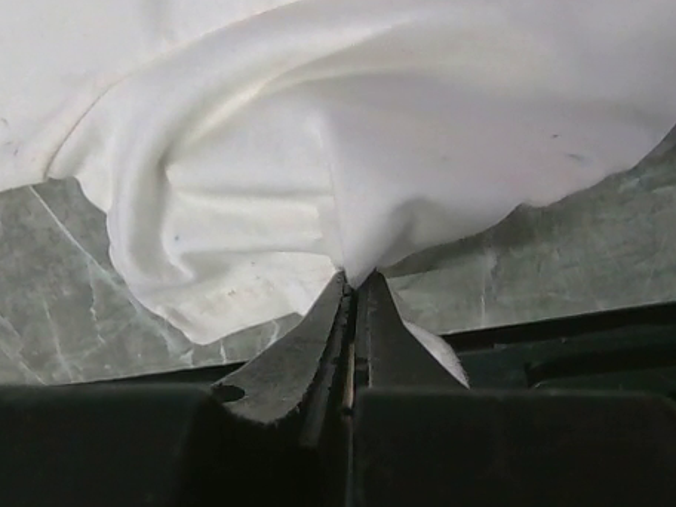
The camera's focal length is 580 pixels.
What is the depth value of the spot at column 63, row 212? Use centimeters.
23.8 cm
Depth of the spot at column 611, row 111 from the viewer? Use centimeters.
15.4 cm
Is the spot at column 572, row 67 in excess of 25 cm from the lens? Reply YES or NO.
NO
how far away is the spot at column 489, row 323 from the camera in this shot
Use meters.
0.216 m
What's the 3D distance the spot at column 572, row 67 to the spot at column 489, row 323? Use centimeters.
10.2 cm
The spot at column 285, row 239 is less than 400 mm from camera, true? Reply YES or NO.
YES
